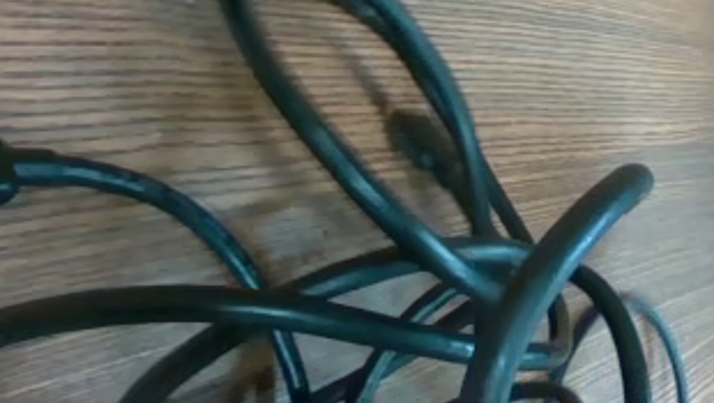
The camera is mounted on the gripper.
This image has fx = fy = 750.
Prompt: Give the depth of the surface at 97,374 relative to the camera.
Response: It's 17.5 cm away.

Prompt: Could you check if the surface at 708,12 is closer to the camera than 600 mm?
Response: Yes

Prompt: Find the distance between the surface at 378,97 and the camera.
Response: Somewhere near 22.6 cm.

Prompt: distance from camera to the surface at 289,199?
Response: It's roughly 20.6 cm from the lens.

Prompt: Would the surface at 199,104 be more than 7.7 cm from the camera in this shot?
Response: Yes

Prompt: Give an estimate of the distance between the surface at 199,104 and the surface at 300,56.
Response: Best guess: 3.4 cm.

